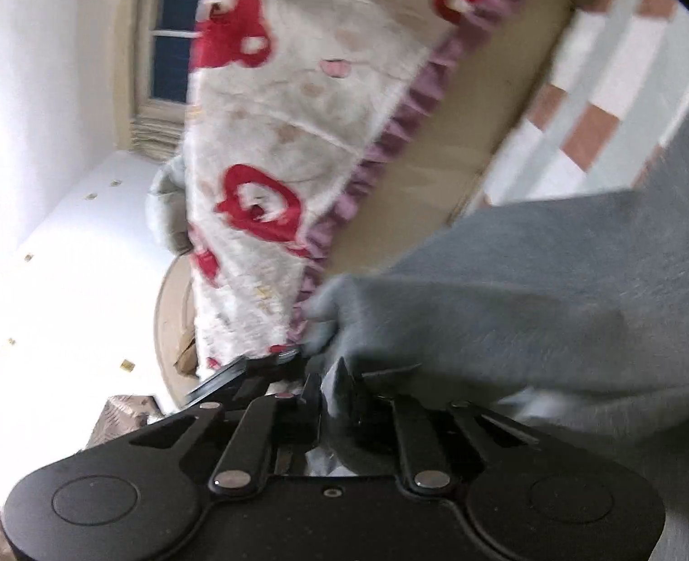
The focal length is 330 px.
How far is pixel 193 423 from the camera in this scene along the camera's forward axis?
0.073 metres

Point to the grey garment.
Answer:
(540, 308)

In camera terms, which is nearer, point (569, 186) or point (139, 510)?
point (139, 510)

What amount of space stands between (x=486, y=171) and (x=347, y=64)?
268mm

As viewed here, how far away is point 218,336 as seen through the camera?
1.081 meters

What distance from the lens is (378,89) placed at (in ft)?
1.411

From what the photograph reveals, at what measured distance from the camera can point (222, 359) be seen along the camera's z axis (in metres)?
1.181

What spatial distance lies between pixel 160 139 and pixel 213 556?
3136 millimetres

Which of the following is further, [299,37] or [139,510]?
[299,37]

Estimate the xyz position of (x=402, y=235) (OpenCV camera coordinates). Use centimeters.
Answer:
(11.0, -8.7, 63.8)

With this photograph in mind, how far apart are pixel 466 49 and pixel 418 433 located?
1.533 ft

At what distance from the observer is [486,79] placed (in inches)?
15.80

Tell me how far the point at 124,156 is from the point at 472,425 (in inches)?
134.20

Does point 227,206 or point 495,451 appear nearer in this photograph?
point 495,451

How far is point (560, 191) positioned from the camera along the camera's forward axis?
274 mm

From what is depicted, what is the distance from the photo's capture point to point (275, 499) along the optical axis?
49 mm

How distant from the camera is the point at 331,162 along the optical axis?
55.2 cm

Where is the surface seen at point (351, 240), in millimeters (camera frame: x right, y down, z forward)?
(15, -81, 676)

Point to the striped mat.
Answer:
(608, 104)
